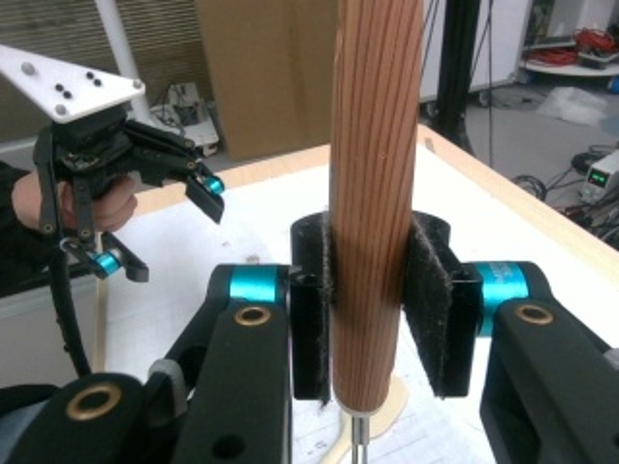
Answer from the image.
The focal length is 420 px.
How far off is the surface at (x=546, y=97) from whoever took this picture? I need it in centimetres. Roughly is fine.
241
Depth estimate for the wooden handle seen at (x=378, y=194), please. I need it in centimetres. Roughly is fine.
8
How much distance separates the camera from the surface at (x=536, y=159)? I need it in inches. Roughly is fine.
74
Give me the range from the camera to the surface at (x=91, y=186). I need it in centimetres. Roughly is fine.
31
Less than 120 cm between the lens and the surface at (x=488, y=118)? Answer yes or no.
No
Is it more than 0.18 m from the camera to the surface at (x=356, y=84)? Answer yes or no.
No
